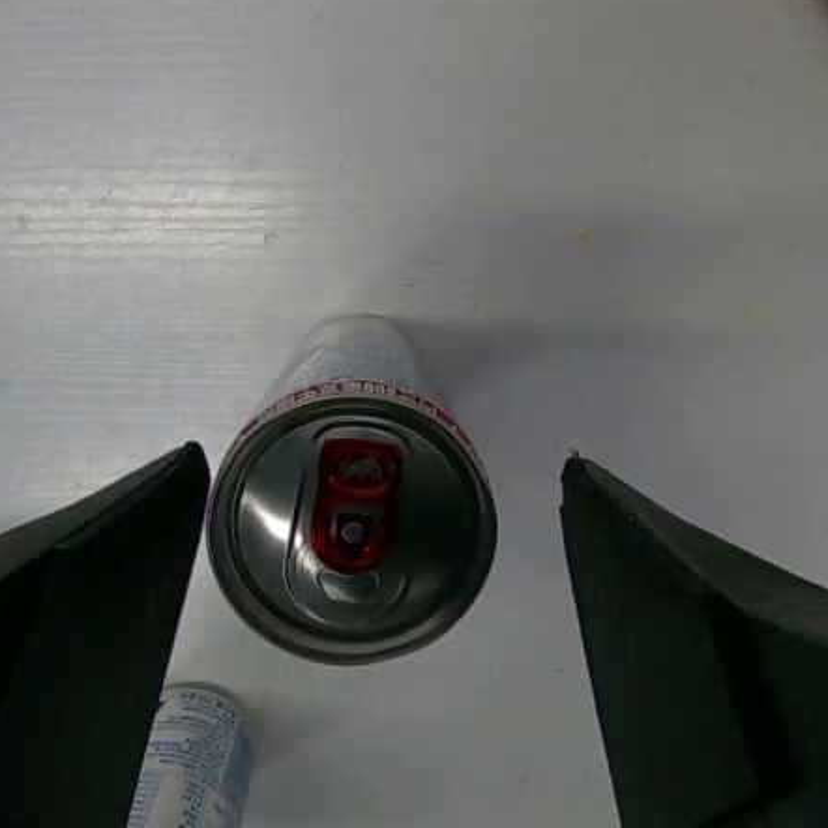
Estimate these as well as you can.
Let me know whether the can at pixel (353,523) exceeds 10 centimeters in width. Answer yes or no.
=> no
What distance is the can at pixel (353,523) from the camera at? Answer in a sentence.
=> In this image, the depth of the can at pixel (353,523) is roughly 12.8 centimeters.
